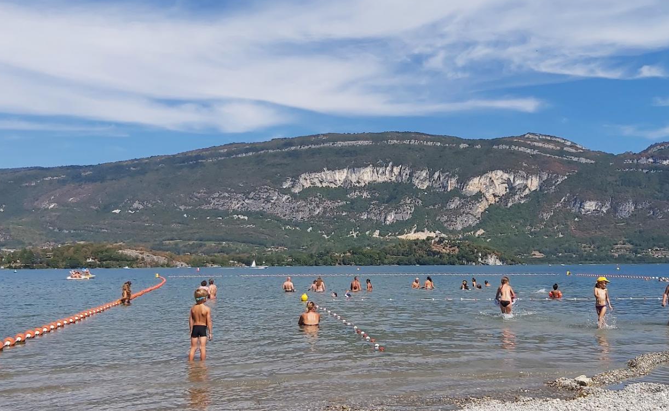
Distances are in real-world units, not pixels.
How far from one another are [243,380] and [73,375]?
4778 mm

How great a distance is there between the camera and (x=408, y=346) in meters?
22.6

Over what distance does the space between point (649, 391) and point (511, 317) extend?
16.7m

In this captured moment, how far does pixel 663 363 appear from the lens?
18.5 meters

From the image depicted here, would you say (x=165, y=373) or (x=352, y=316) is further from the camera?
(x=352, y=316)

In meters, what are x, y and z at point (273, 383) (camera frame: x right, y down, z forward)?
(-1.49, 4.37, 16.68)

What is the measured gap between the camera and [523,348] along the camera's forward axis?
2165 centimetres

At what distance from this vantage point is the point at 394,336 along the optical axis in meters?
25.2

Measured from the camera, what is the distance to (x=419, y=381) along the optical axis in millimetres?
16821

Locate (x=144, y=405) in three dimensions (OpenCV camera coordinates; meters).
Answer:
(-4.04, 4.27, 14.55)

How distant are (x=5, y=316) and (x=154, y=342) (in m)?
17.8

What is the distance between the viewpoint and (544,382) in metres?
16.3

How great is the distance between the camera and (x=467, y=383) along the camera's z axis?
16494 millimetres

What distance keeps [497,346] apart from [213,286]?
97.2 feet

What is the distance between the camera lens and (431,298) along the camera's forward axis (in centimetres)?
4923

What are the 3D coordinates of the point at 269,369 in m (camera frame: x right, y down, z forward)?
(-1.78, 4.47, 18.57)

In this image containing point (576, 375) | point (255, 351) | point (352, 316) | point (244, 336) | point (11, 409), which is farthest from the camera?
point (352, 316)

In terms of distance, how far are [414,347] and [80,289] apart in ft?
192

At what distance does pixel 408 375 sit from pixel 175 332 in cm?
1313

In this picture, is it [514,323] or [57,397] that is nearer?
[57,397]

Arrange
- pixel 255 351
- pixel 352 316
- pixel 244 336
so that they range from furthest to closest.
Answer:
pixel 352 316 → pixel 244 336 → pixel 255 351

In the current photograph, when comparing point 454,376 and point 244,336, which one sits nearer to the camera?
point 454,376

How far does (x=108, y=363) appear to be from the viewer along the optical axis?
19.9m
